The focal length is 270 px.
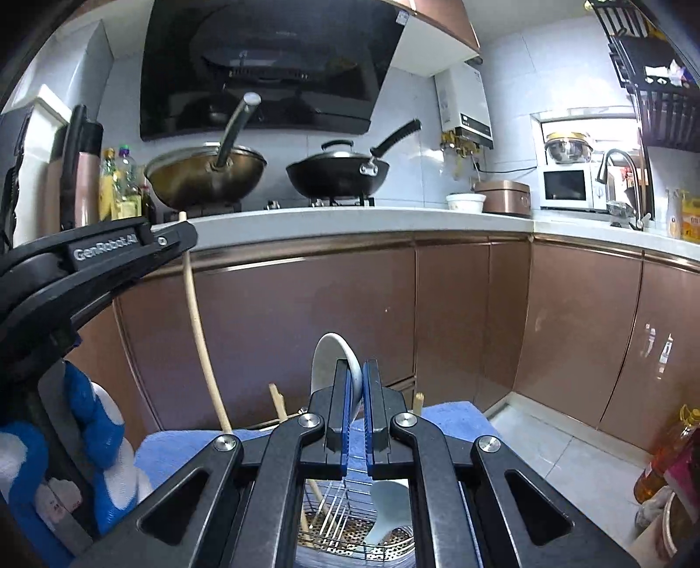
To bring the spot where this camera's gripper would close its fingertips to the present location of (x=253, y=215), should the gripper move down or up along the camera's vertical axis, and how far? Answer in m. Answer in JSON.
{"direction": "up", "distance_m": 0.160}

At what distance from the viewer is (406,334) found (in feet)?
1.899

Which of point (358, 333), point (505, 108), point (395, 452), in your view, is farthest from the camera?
point (505, 108)

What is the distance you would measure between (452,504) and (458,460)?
22 millimetres

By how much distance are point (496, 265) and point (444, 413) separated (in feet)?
1.614

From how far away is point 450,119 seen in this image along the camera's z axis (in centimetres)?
112.7

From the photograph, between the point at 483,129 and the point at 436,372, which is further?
the point at 483,129

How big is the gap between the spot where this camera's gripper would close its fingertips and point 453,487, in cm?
8.3

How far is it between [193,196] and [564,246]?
1.109m

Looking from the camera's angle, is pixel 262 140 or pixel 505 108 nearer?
pixel 262 140

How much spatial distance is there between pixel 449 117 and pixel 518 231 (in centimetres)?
82.6

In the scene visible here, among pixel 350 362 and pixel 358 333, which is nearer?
pixel 350 362

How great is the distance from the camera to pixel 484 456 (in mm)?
59

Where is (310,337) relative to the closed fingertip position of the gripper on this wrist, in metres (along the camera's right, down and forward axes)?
(-0.082, 0.034, 0.339)

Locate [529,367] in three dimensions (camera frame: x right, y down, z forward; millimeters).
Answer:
(694, 282, 896)

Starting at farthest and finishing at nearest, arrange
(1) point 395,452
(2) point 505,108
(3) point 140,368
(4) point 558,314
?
(2) point 505,108 > (4) point 558,314 > (3) point 140,368 > (1) point 395,452

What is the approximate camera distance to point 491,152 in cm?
133.5

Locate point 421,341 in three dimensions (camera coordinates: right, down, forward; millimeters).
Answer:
(151, 103, 611)

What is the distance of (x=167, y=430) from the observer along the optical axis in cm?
35.7

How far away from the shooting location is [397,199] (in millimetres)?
1168

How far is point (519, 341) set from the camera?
0.903 metres

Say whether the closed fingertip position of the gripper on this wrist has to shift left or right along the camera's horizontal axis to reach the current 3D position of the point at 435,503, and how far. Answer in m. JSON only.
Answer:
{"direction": "right", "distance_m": 0.017}

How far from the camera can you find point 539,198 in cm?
116.7

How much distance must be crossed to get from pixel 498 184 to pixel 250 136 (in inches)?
45.06

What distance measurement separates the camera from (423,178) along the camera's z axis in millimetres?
1218

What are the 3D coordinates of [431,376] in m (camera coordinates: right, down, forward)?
(0.194, 0.207, 0.660)

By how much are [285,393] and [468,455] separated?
44.9cm
